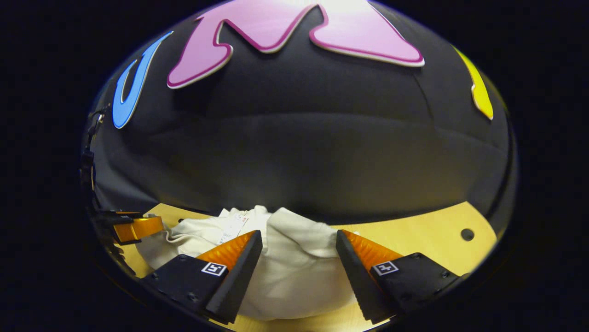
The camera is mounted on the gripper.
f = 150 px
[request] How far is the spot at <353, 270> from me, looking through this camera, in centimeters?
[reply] around 7.7cm
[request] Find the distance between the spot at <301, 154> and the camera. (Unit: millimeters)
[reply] around 188mm
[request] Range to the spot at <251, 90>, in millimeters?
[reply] around 139mm
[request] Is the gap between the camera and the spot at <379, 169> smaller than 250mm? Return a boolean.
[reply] true
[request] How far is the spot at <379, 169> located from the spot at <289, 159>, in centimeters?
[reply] around 13.1cm
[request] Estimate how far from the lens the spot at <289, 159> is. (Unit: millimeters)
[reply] around 195mm
